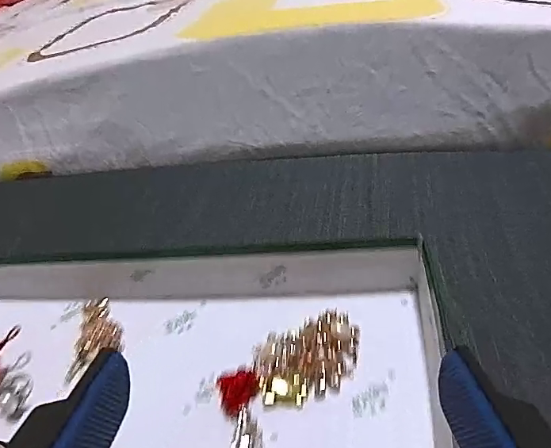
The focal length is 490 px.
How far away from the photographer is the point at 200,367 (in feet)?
0.759

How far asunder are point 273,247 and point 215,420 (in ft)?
0.294

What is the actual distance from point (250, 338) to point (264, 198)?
0.504 feet

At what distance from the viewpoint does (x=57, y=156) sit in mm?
482

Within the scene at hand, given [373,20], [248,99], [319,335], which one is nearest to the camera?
[319,335]

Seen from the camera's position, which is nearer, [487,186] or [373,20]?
[487,186]

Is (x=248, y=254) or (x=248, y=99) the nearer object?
(x=248, y=254)

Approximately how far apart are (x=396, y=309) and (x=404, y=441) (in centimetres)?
7.3

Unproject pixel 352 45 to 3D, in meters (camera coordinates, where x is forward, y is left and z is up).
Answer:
(0.388, -0.064, 0.150)

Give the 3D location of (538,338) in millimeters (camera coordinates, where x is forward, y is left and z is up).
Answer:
(218, -134, -58)

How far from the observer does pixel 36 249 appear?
0.369m

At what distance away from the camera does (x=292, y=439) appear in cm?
19.3

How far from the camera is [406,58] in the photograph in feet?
1.253

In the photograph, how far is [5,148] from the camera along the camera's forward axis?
497mm

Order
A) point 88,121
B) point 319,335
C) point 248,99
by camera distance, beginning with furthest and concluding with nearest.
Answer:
point 88,121
point 248,99
point 319,335

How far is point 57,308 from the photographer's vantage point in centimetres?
27.9

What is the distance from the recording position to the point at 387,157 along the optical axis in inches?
15.41

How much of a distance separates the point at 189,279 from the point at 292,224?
106 mm

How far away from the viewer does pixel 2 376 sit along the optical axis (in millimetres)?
241

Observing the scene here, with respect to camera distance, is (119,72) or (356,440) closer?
(356,440)

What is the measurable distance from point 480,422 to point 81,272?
24.0cm

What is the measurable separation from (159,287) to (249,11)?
345mm

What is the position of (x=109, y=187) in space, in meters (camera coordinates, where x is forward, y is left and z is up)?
(0.431, 0.153, 0.034)
